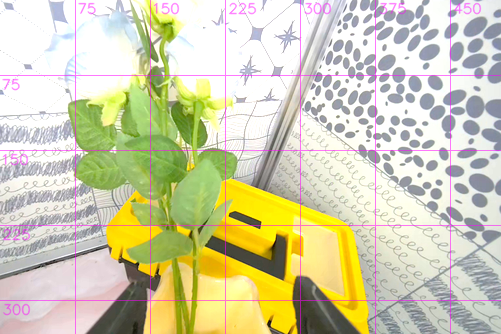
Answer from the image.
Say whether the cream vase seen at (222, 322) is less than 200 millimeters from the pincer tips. Yes.
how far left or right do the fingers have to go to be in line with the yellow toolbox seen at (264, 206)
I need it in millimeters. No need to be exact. Roughly 72 millimeters right for the yellow toolbox seen at (264, 206).
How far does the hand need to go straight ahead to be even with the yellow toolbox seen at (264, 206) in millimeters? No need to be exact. Something like 228 millimeters.
